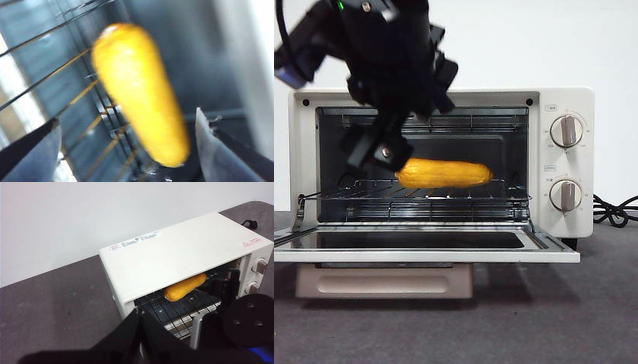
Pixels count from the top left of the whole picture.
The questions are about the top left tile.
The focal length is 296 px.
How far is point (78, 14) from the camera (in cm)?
28.8
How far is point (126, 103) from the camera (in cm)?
22.3
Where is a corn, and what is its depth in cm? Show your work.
Position in the image: (138, 92)
Opposite edges: (118, 106), (171, 84)
Size in the image = sqrt((171 - 118)^2 + (106 - 84)^2) = 57 px
Physical size ≈ 4.4 cm
Depth = focal length * physical size / size in the image = 296 * 4.4 / 57 = 22.8 cm
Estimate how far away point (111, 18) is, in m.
0.313
